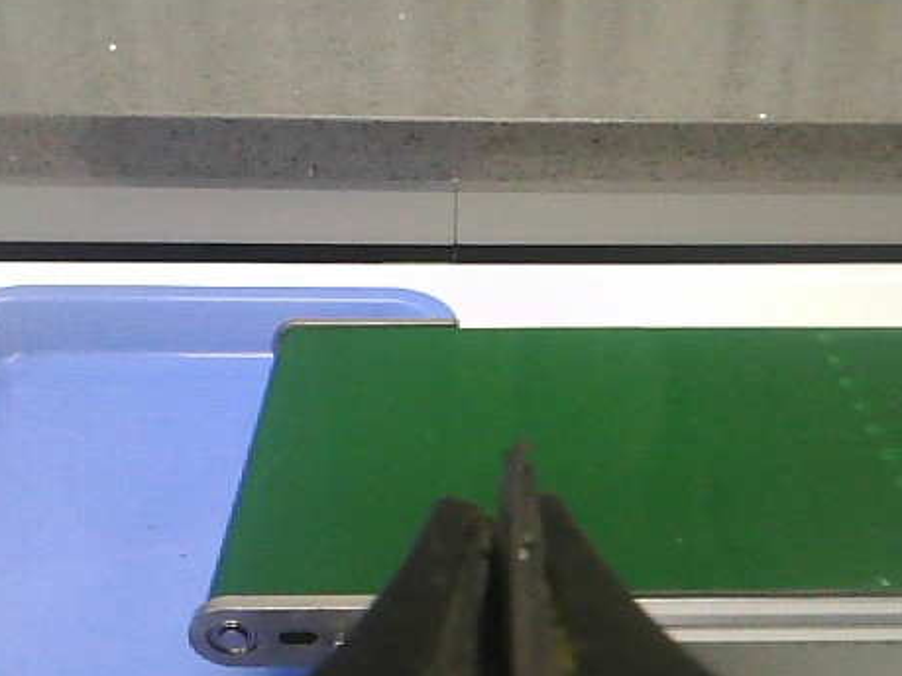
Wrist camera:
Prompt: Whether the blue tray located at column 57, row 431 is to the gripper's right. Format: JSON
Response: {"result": false}

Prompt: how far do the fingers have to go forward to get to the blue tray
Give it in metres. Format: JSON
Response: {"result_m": 0.319}

